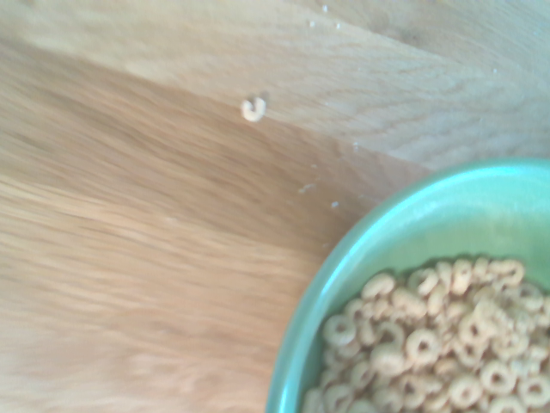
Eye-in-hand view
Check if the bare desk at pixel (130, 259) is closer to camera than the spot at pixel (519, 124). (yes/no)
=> Yes
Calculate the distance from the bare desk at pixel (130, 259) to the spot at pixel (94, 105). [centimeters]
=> 6.2
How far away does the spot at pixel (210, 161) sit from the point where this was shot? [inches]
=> 8.4
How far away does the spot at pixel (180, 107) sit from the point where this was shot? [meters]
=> 0.212
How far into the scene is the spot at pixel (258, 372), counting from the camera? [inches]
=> 8.3
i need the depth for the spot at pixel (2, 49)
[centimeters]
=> 19.8
